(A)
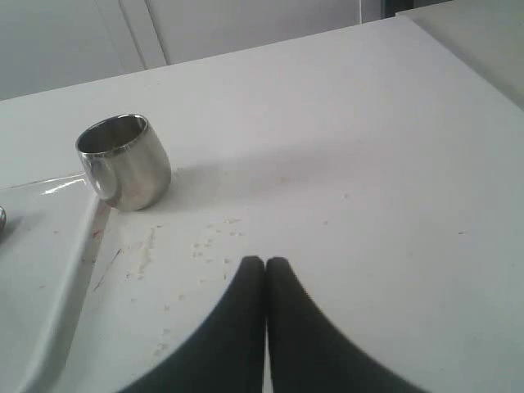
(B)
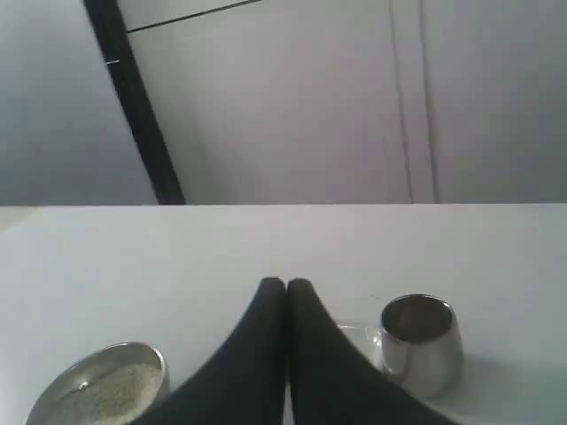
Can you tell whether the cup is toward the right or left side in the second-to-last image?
left
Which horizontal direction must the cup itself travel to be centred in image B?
left
